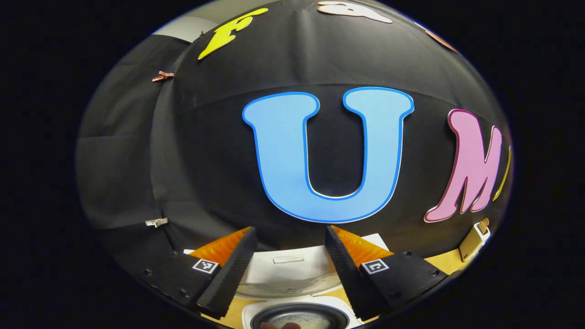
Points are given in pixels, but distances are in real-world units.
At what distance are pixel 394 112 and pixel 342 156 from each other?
14.7 centimetres

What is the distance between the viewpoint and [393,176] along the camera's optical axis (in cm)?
24.5

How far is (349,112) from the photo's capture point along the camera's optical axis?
9.45 inches

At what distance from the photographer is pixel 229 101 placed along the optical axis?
0.310m

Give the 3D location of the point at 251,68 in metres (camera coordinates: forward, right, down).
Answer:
(0.269, -0.101, -0.276)

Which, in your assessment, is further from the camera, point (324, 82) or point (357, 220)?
point (357, 220)

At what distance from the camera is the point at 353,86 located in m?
0.219

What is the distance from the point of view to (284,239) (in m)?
0.425

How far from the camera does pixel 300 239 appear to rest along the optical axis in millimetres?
402

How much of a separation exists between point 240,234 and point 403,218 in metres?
0.360

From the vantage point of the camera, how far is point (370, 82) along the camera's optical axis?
204mm

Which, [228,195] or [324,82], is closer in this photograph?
[324,82]

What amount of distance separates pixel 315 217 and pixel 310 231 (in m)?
0.081

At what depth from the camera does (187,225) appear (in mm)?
469

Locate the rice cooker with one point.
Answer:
(299,313)

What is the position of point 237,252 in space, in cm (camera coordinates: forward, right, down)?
(9.3, -4.4, 7.7)

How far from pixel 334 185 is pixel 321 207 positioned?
6.7cm
